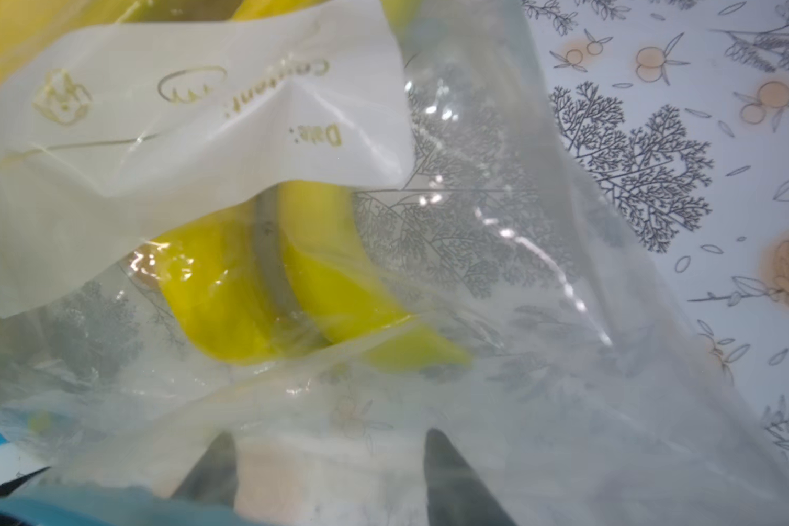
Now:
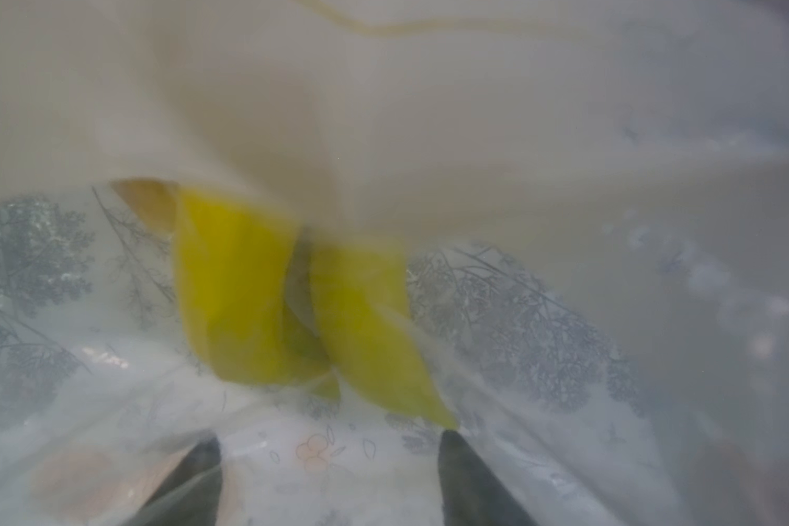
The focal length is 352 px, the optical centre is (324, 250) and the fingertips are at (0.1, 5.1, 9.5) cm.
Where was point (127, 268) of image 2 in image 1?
[161, 321]
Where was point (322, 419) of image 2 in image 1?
[341, 382]
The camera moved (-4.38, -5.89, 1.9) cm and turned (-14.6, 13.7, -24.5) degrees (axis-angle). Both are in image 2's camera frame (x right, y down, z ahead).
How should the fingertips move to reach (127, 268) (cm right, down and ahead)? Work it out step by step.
In image 1: (161, 321)
Lens distortion: small
Without the rotation = (161, 321) rotated by (14.6, -13.7, 24.5) degrees = (46, 130)
Shift in y = 130 − 268 = -138 px
Pixels from centre = 130 − 250 = -120 px
Depth = (focal length × move down − pixels from centre × move ahead) ÷ shift = (352 × (-5.89) − (-120) × 1.9) ÷ (-138) = (-2073.28 − (-228)) ÷ (-138) = -1845.28 ÷ (-138) = 13.4 cm
Right of the camera = (x − centre x) × depth ÷ focal length = (127 − 324) × 13.4 ÷ 352 = -7.5 cm
Down from the camera = (y − centre y) × depth ÷ focal length = (268 − 250) × 13.4 ÷ 352 = 0.7 cm
Offset = (right, down, depth) − fingertips = (-7.5, 0.7, 13.4) − (0.1, 5.1, 9.5) = (-7.6, -4.4, 3.9) cm
Between the fingers? no
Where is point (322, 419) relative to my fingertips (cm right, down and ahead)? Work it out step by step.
In image 1: (341, 382)
Lens distortion: small
Without the rotation = (341, 382) rotated by (14.6, -13.7, 24.5) degrees = (223, 269)
Shift in y = 269 − 419 = -150 px
Pixels from centre = 269 − 250 = 19 px
Depth = (focal length × move down − pixels from centre × move ahead) ÷ shift = (352 × (-5.89) − 19 × 1.9) ÷ (-150) = (-2073.28 − 36.1) ÷ (-150) = -2109.38 ÷ (-150) = 14.1 cm
Right of the camera ≈ -0.1 cm
Down from the camera ≈ 6.3 cm
Offset = (right, down, depth) − fingertips = (-0.1, 6.3, 14.1) − (0.1, 5.1, 9.5) = (-0.2, 1.2, 4.6) cm
Between the fingers? no
